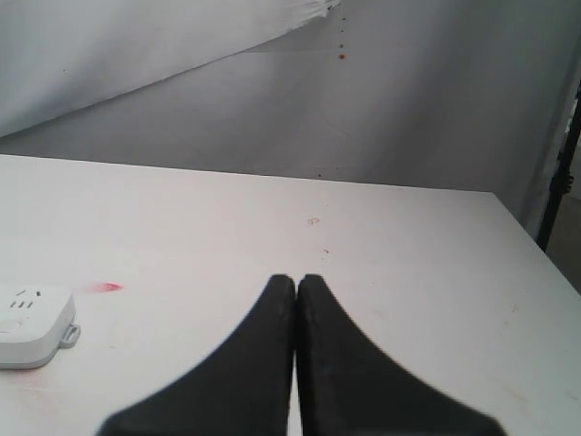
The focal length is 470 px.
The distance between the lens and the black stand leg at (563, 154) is 36.3 inches.
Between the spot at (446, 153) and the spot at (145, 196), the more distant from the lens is the spot at (446, 153).
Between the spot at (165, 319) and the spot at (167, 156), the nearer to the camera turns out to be the spot at (165, 319).
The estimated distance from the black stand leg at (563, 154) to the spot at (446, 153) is 8.8 inches.
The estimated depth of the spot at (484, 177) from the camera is 38.0 inches.
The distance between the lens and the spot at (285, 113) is 34.6 inches.
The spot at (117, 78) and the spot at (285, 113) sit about 11.8 inches from each other.
